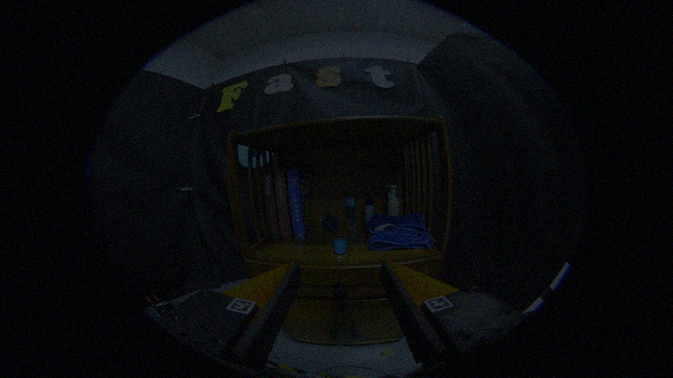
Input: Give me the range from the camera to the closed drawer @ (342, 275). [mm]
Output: 370
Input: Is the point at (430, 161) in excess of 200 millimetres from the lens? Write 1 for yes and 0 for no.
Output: 1
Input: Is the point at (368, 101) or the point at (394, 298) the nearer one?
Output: point at (394, 298)
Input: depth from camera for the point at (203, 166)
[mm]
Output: 1011
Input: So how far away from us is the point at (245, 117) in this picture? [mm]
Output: 999
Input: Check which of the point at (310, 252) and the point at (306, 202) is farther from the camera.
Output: point at (306, 202)
